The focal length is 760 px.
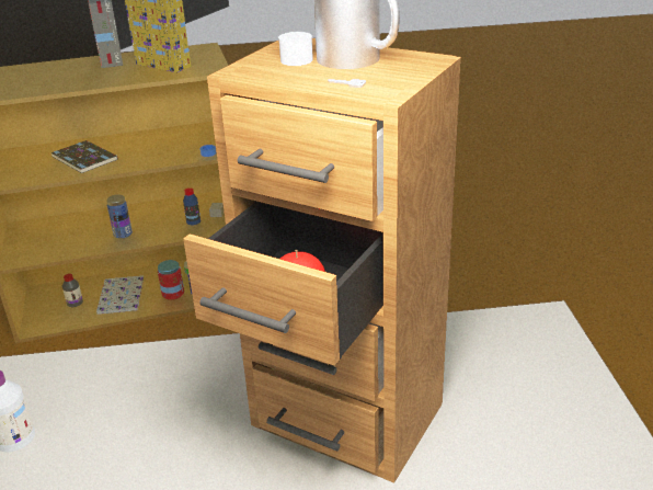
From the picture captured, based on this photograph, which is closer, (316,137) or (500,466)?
(316,137)

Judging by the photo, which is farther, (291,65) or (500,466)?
(500,466)

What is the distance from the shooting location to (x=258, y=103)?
0.90 m

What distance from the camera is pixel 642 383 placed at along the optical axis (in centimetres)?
219.3

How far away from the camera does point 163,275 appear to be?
2.56 m

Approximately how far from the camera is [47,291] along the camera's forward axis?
8.847 ft

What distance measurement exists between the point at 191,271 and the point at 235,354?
0.48 metres

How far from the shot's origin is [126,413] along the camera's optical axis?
126.8 cm

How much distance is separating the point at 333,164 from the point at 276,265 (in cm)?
13.5

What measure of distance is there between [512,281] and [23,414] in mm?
1852

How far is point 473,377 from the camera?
1310 mm

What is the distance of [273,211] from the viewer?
3.503 ft

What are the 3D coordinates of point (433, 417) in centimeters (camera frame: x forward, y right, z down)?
(122.6, 17.3, 27.9)

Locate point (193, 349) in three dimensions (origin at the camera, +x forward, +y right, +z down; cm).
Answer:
(140.6, -24.7, 19.3)

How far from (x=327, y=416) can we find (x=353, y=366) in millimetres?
121

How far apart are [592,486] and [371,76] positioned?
2.214 ft

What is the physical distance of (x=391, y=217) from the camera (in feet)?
2.91

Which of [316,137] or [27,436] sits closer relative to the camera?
[316,137]

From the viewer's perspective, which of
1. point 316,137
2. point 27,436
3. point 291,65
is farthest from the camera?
point 27,436

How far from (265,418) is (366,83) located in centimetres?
56.7

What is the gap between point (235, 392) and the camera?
51.21 inches

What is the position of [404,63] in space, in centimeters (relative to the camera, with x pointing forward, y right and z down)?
(94.0, 9.8, -22.7)

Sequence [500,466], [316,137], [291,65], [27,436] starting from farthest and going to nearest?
[27,436], [500,466], [291,65], [316,137]
